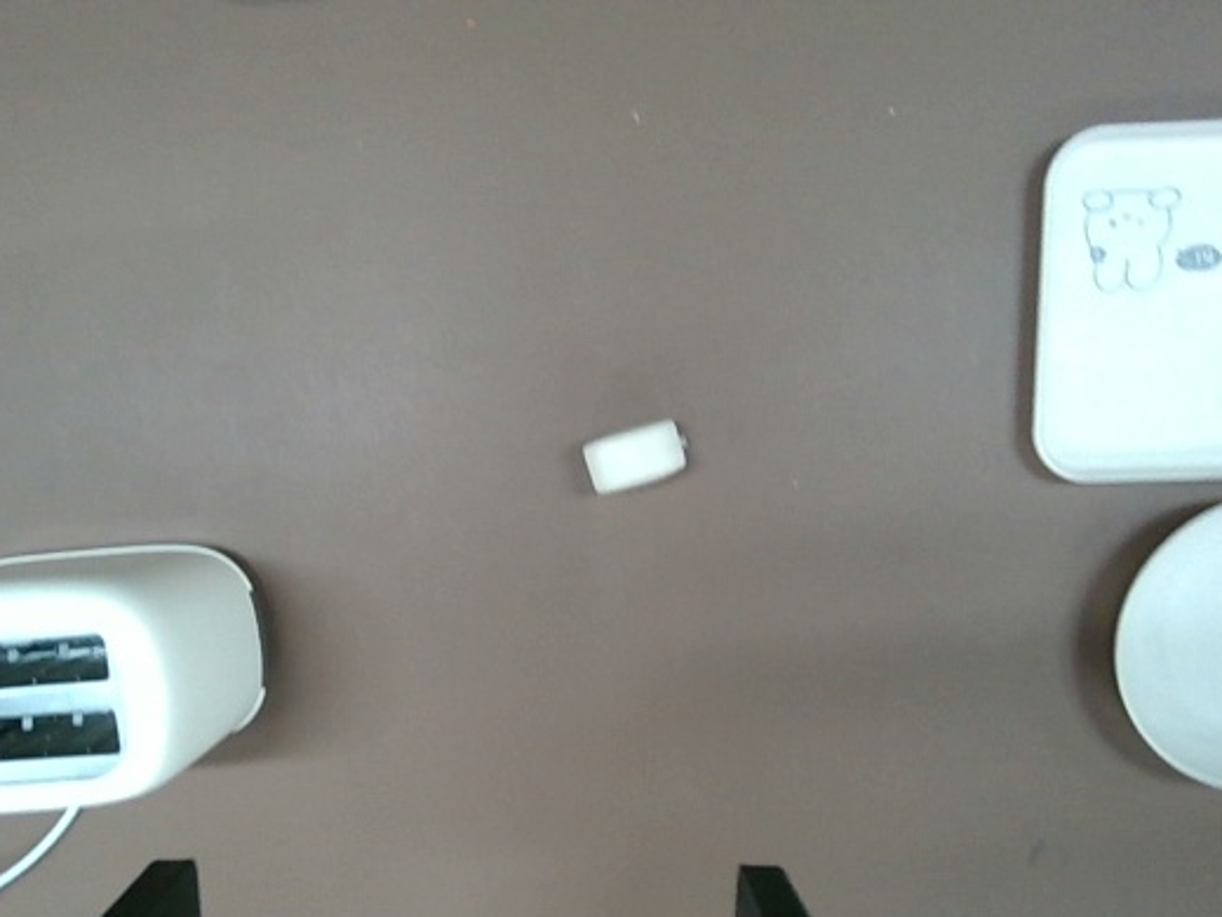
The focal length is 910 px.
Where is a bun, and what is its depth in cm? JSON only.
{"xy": [633, 459], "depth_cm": 57.9}
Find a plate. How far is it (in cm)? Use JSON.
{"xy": [1204, 650], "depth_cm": 61.3}
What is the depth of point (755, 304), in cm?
59.9
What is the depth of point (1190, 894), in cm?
63.9
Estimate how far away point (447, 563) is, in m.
0.632
